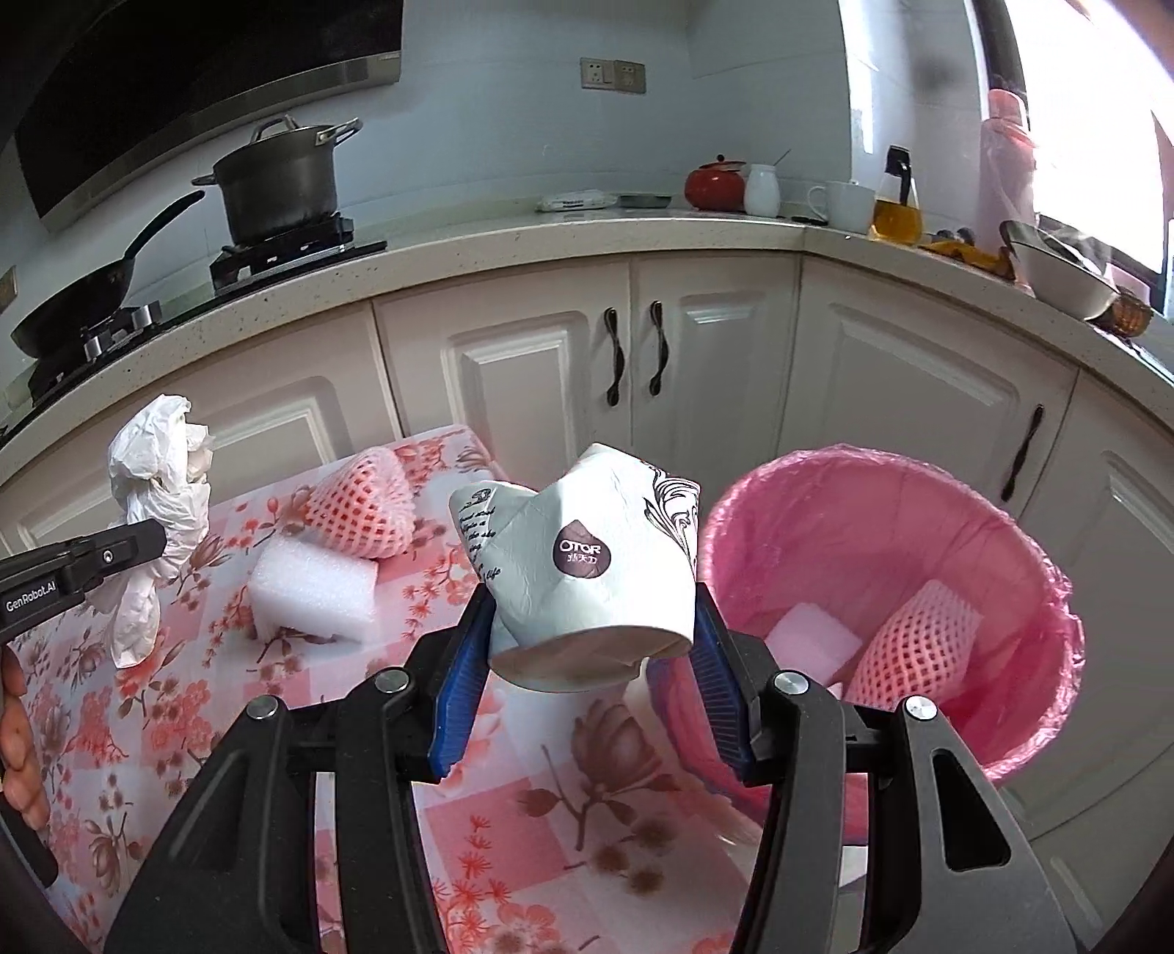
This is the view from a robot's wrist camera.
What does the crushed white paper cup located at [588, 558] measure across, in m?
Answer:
0.050 m
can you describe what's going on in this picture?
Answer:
a gripper is holding a crumpled white paper cup over a table with a pink floral cloth, next to a bin with a pink liner, while another gripper on the left holds some crumpled white tissue. foam pieces sit on the table and in the bin. behind them is a kitchen counter with white cabinets, a stove with a pot and a pan, and a few containers near a bright window.
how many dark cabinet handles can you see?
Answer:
three
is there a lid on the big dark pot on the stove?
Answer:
yes, there is
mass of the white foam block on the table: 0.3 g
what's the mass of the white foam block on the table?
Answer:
0.3 g
